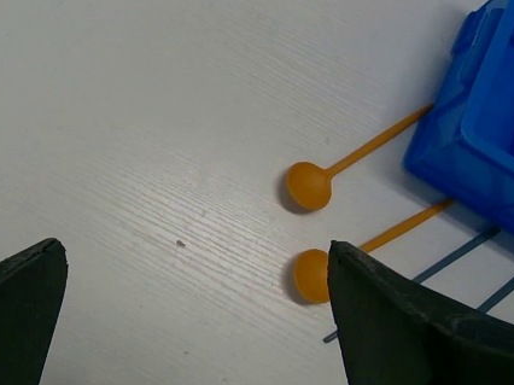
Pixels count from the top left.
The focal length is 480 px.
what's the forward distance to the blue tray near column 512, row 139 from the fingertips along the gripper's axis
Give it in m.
In the gripper's forward direction, the gap from the tips to the blue tray near column 512, row 139 measures 0.234 metres.
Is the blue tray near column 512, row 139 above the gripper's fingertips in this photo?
Yes.
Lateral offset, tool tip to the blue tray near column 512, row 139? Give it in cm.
The TCP must translate sideways to align with the blue tray near column 512, row 139, by 27.9 centimetres to the right.
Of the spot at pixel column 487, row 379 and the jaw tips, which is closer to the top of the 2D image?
The jaw tips are closer to the top edge than the spot at pixel column 487, row 379.
